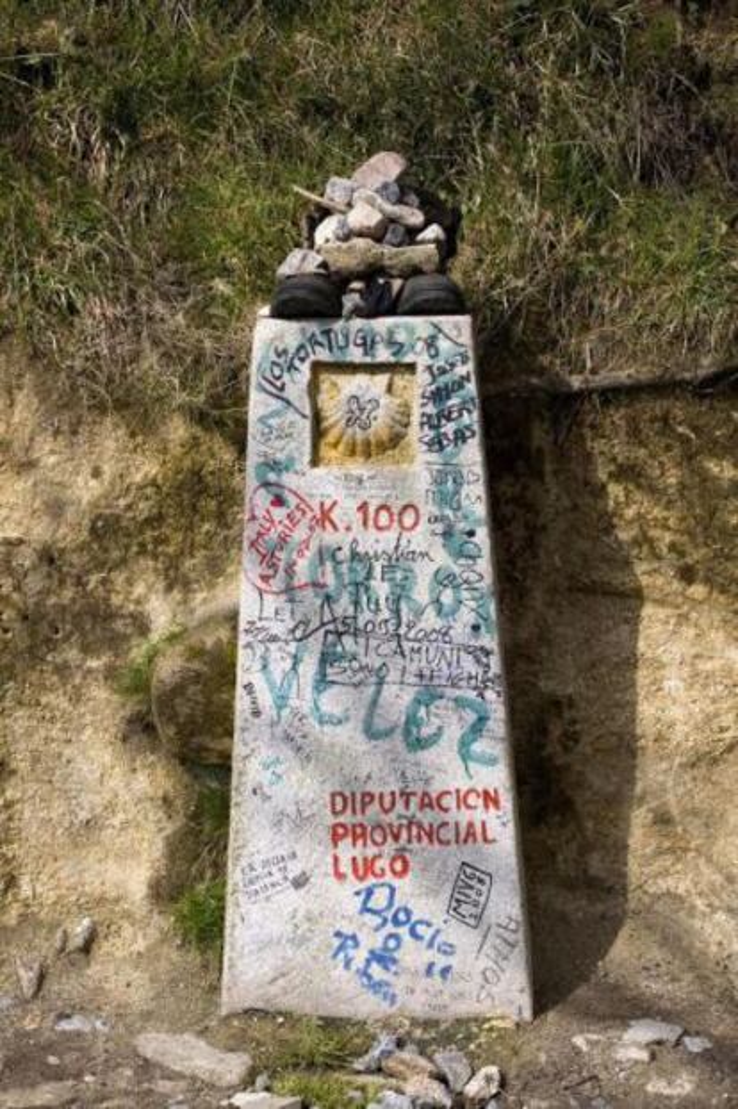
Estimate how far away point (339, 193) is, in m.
5.422
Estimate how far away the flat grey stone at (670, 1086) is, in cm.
430.5
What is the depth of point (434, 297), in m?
5.059
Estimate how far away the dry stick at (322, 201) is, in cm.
539.1
